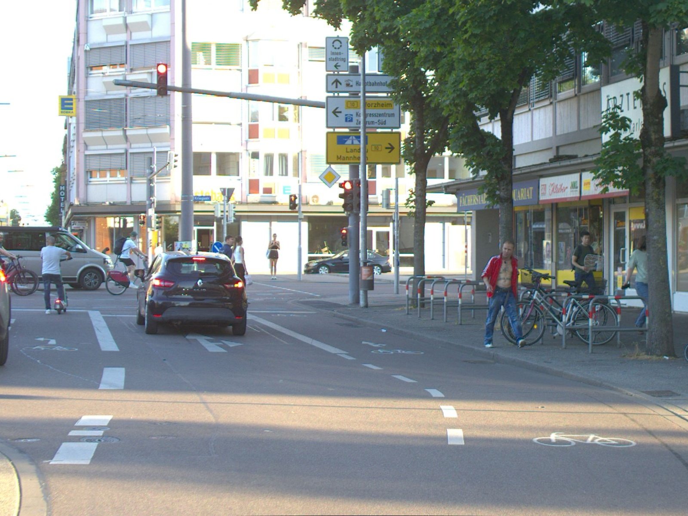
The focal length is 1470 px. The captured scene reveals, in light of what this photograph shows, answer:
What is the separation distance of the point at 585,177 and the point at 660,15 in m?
13.5

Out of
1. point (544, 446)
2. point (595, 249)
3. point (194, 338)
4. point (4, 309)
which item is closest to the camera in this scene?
point (544, 446)

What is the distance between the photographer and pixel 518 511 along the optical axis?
820 centimetres

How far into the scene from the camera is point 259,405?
1373cm

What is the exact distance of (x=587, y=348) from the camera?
71.7 feet

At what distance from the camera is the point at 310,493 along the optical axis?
8.65 meters

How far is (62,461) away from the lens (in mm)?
9772

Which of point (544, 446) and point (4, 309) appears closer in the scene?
point (544, 446)

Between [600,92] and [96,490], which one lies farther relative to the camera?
[600,92]

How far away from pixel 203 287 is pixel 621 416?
12702 mm

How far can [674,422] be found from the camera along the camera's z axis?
12.7 m

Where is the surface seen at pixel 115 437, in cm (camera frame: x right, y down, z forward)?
(-173, 135, 1115)

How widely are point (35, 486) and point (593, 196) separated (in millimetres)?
22757

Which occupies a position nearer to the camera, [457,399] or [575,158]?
[457,399]

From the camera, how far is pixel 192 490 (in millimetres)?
8735

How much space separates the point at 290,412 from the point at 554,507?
5167 millimetres

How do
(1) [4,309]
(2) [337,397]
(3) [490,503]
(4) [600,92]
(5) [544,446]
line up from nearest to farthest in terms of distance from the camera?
1. (3) [490,503]
2. (5) [544,446]
3. (2) [337,397]
4. (1) [4,309]
5. (4) [600,92]

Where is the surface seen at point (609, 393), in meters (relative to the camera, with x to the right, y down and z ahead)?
(2.87, 1.45, 15.89)

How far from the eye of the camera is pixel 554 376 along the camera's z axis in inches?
714

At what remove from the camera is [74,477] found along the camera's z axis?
9.05 meters

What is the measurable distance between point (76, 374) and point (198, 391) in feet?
8.47

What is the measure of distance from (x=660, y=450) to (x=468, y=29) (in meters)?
9.26

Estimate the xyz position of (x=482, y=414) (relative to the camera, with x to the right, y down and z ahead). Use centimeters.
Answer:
(125, 141, 1332)
